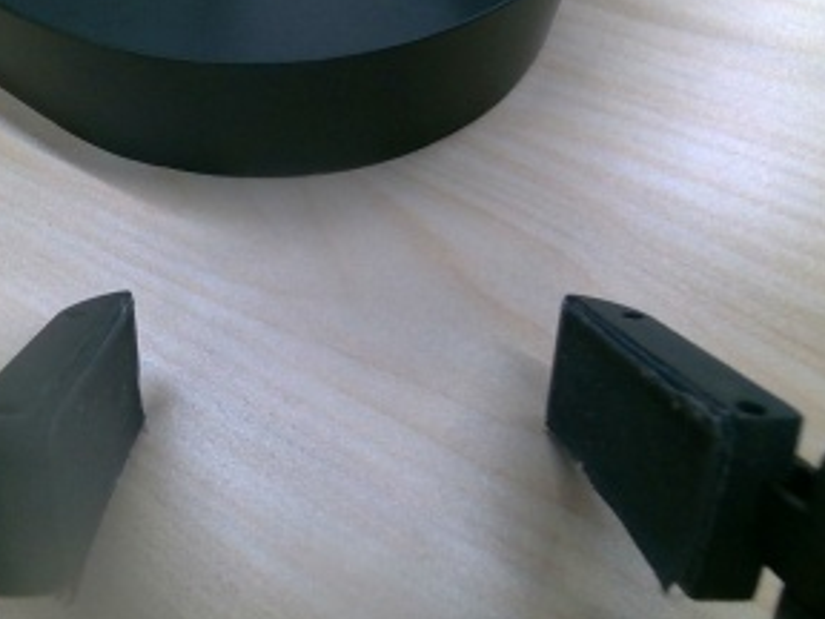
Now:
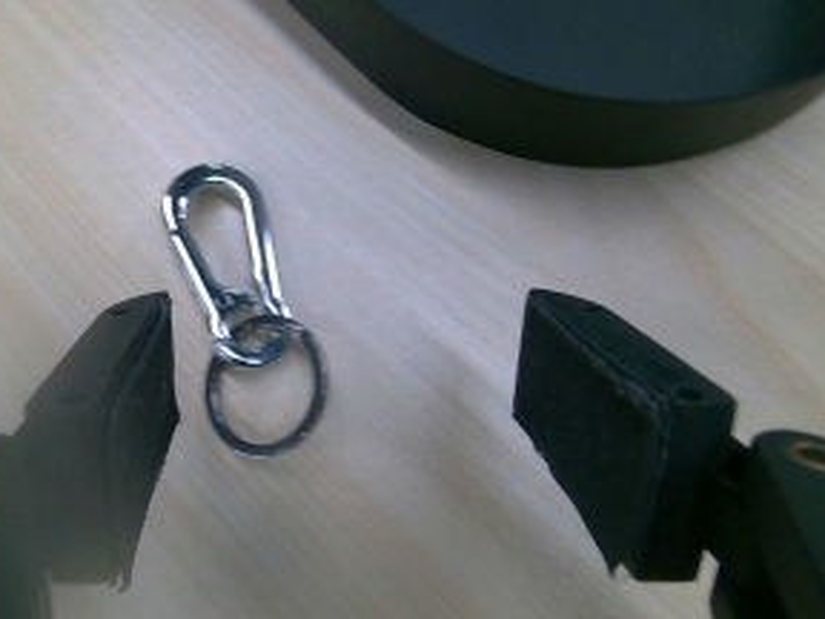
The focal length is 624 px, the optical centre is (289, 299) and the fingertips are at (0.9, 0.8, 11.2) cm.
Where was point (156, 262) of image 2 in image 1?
out of view
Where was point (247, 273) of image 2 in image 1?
out of view
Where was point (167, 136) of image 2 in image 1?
out of view
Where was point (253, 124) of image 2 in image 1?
out of view
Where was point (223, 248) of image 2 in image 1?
out of view
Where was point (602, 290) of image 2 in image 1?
[332, 296]
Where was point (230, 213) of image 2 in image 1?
out of view
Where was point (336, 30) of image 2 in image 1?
[11, 74]
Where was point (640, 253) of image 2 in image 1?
[368, 251]
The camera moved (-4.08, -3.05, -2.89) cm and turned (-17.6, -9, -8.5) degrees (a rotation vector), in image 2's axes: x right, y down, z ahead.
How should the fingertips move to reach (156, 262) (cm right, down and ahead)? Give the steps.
In image 1: out of view, so can't triangulate
Estimated depth ≈ 14.8 cm
Right of the camera = (x − centre x) × depth ÷ focal length = (156 − 289) × 14.8 ÷ 624 = -3.2 cm
Down from the camera = (y − centre y) × depth ÷ focal length = (262 − 299) × 14.8 ÷ 624 = -0.9 cm
From the fingertips = (right, down, depth) − fingertips = (-3.2, -0.9, 14.8) − (0.9, 0.8, 11.2) = (-4.1, -1.7, 3.6) cm
If I closed now, would that point be between the fingertips? no
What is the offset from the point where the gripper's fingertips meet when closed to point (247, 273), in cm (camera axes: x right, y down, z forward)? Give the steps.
In image 1: out of view, so can't triangulate
Estimated depth ≈ 14.5 cm
Right of the camera = (x − centre x) × depth ÷ focal length = (247 − 289) × 14.5 ÷ 624 = -1.0 cm
Down from the camera = (y − centre y) × depth ÷ focal length = (273 − 299) × 14.5 ÷ 624 = -0.6 cm
From the fingertips = (right, down, depth) − fingertips = (-1.0, -0.6, 14.5) − (0.9, 0.8, 11.2) = (-1.9, -1.4, 3.3) cm
If I closed now, would that point be between the fingertips? no
